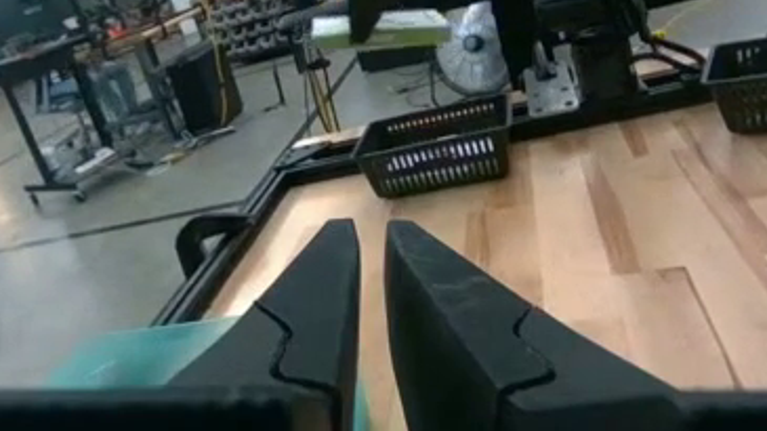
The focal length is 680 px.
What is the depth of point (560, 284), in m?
0.444
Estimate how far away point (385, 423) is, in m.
0.371
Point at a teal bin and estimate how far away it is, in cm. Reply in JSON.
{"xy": [127, 358], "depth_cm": 41.4}
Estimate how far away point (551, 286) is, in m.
0.445
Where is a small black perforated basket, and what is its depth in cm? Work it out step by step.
Location: (425, 152)
Edges: (357, 163), (508, 134)
Apparent size = sqrt((508 - 357)**2 + (163 - 134)**2) = 154 px
Real size ~ 14.0 cm
Depth = focal length * real size / apparent size = 680 * 14.0 / 154 = 61.8 cm
